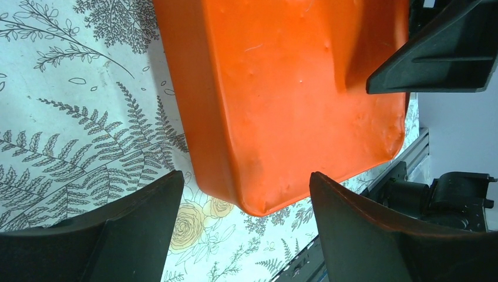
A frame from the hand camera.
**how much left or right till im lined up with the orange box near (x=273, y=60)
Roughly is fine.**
2 centimetres to the right.

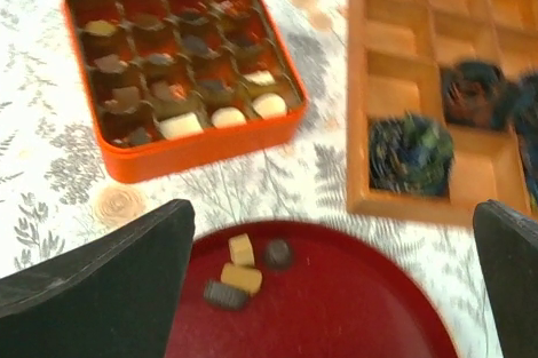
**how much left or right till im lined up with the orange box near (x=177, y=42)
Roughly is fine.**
15 centimetres to the left.

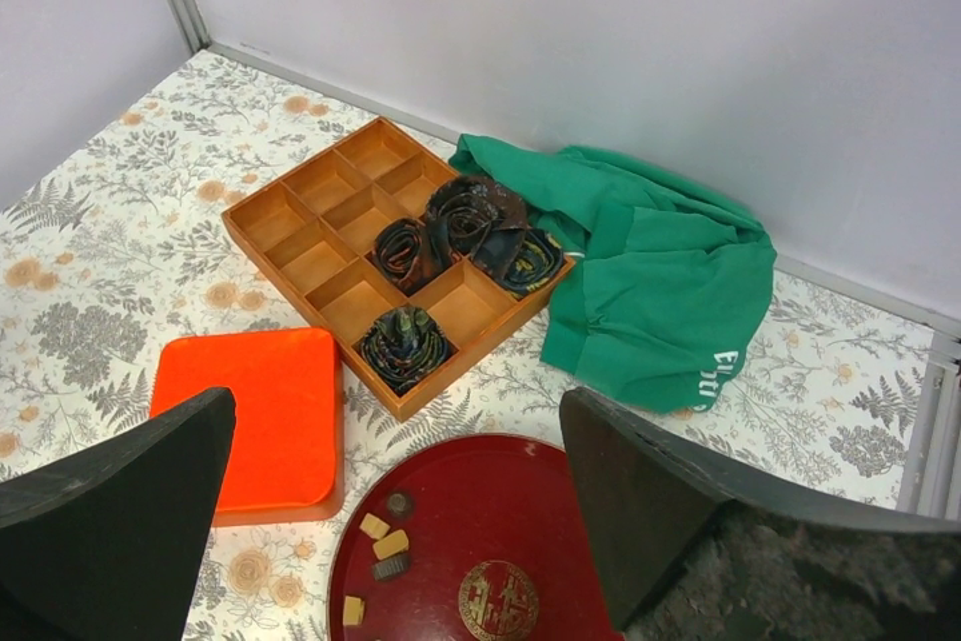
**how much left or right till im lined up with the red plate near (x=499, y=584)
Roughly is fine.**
9 centimetres to the right.

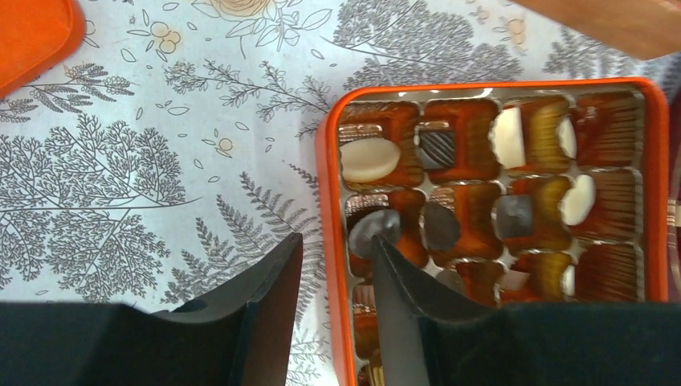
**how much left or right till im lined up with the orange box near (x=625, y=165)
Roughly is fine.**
17 centimetres to the right.

